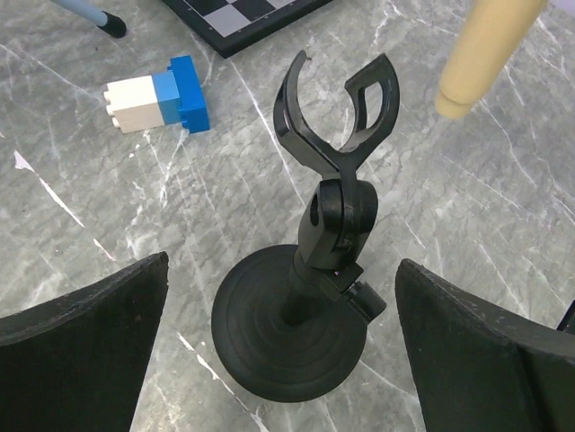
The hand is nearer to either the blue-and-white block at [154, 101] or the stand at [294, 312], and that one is the stand.
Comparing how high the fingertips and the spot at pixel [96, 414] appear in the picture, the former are higher.
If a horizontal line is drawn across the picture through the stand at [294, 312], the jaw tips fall above it.
